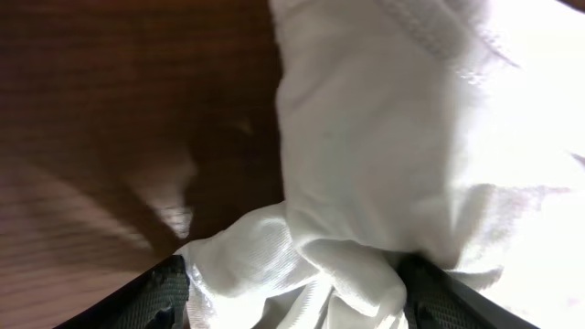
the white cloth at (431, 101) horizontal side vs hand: right
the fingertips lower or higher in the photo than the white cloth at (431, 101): lower
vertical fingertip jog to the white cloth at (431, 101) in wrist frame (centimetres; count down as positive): -5
